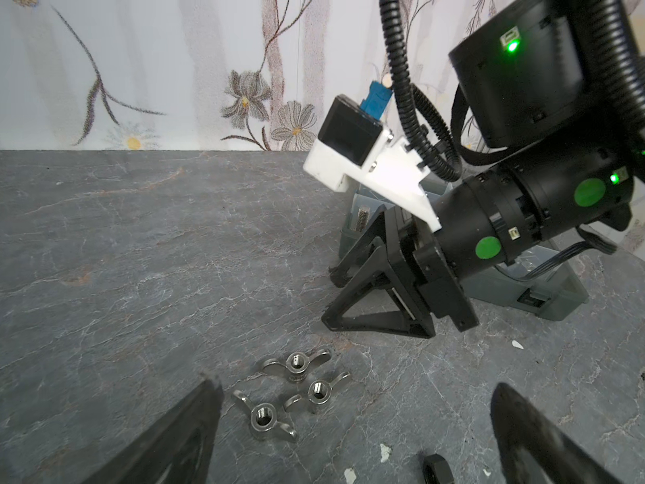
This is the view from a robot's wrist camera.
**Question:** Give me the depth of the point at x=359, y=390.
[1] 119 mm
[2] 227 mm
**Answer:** [2] 227 mm

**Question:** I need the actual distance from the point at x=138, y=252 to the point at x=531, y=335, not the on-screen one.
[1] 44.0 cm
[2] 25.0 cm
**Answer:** [1] 44.0 cm

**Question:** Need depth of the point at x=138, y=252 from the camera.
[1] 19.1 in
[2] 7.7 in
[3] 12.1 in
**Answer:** [3] 12.1 in

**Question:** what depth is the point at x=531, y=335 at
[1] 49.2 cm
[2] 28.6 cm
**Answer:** [2] 28.6 cm

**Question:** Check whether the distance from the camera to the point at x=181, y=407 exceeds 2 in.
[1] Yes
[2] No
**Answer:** [1] Yes

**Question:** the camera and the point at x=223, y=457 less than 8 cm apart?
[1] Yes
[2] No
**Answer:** [2] No

